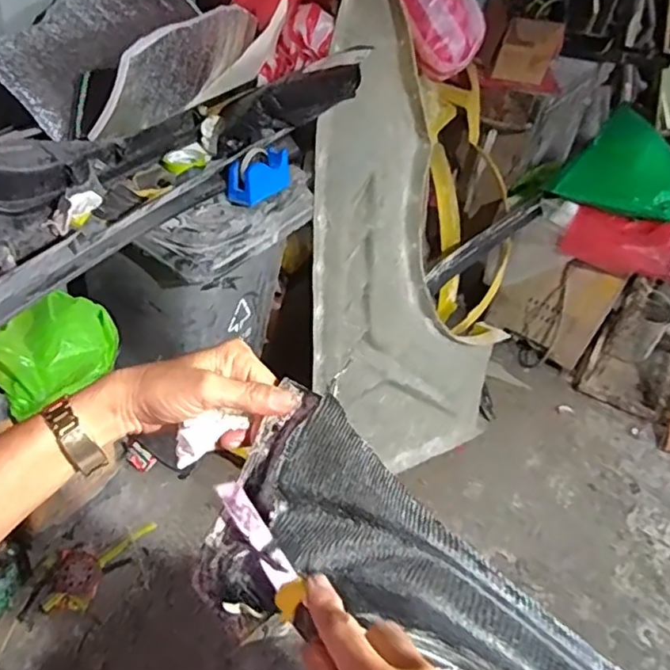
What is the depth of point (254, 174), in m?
1.35
